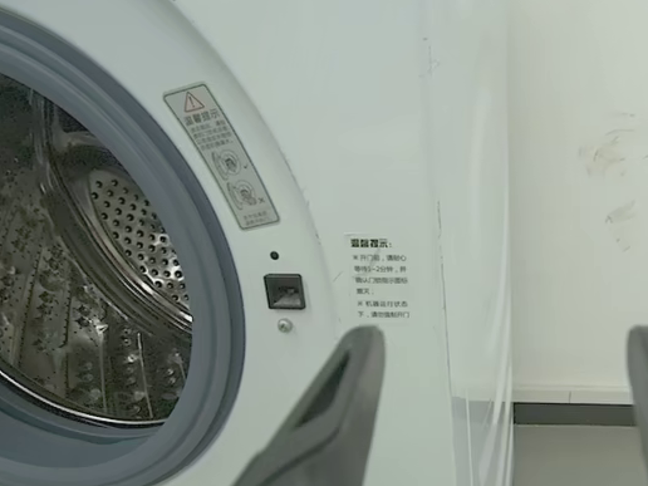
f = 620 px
I want to know how far pixel (585,299) is from the camera.
(A) 1.883 meters
(B) 0.215 meters
(C) 0.914 meters
(D) 0.443 meters
(C)

closest to cam between pixel (335,206) and pixel (515,457)?
(A) pixel (515,457)
(B) pixel (335,206)
(B)

Is pixel (373,313) more than 0.2 meters from where the picture was taken?
(A) No
(B) Yes
(B)

Depth to pixel (415,77), please.
(A) 0.308 meters
(B) 0.465 meters
(A)

Find the depth of pixel (525,467).
(A) 0.899 meters
(B) 0.480 meters
(A)

Tell me how far into the scene pixel (540,268) sits, measured from the camera.
(A) 0.929 meters
(B) 0.468 meters
(C) 0.332 meters
(D) 0.659 meters
(A)

